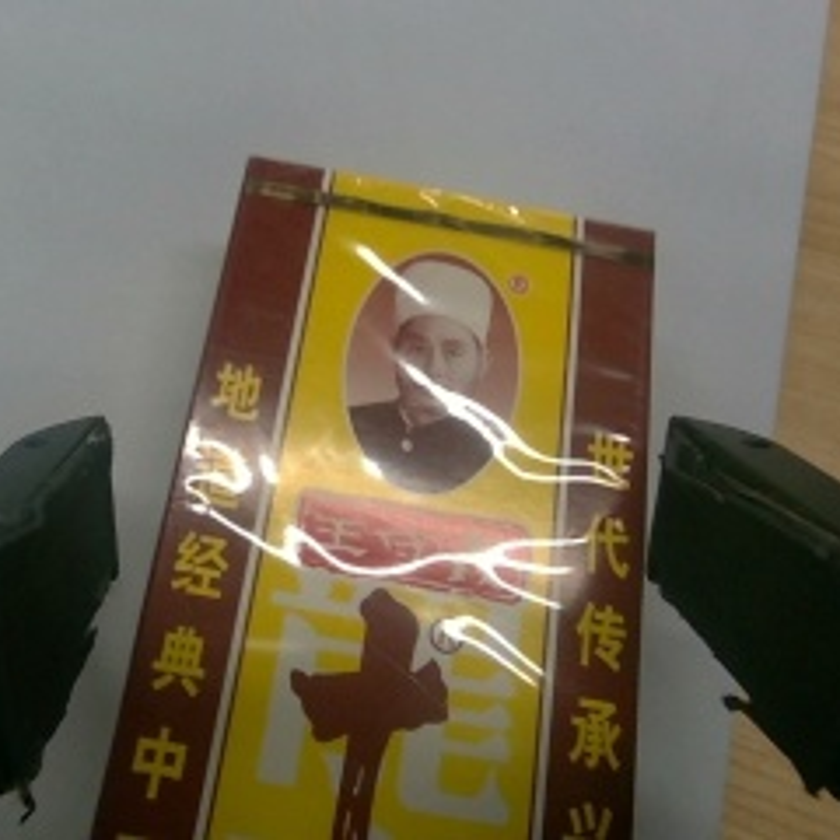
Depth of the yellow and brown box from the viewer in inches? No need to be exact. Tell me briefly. Maybe 4 inches.
